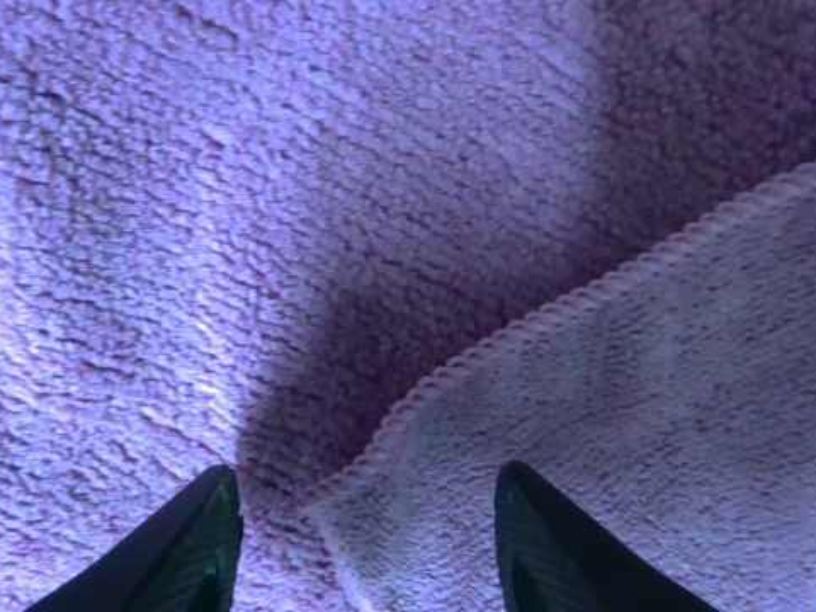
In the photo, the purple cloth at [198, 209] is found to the left of the gripper.
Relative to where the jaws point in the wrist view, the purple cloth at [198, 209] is 0.046 meters up.
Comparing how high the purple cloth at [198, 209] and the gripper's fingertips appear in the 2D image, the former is higher.
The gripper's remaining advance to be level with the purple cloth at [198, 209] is 0.023 meters.
